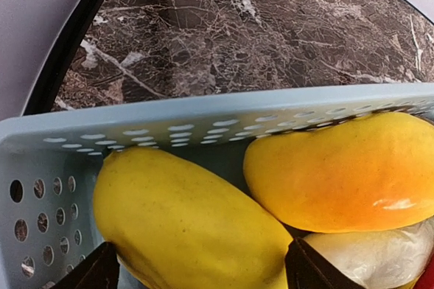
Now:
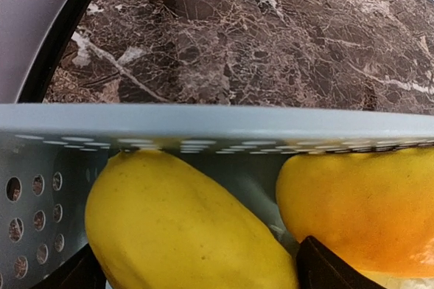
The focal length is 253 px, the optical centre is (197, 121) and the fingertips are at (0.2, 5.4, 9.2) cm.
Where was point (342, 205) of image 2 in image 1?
[303, 170]
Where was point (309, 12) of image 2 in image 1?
[284, 19]
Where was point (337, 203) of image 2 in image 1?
[298, 169]
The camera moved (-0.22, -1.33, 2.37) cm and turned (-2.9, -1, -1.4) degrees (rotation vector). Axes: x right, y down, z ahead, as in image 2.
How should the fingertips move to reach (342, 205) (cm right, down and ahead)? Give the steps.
In image 1: (303, 170)
Lens distortion: too large to triangulate
Estimated depth ≈ 8.2 cm
Right of the camera ≈ 5.6 cm
Down from the camera ≈ 3.2 cm
From the fingertips = (right, down, depth) - fingertips = (5.6, 3.2, 8.2) - (0.2, 5.4, 9.2) = (5.4, -2.2, -1.0) cm
Between the fingers? no
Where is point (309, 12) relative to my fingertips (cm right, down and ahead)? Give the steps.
In image 1: (284, 19)
Lens distortion: too large to triangulate
Estimated depth ≈ 14.3 cm
Right of the camera ≈ 7.3 cm
Down from the camera ≈ -7.0 cm
From the fingertips = (right, down, depth) - fingertips = (7.3, -7.0, 14.3) - (0.2, 5.4, 9.2) = (7.1, -12.4, 5.1) cm
Between the fingers? no
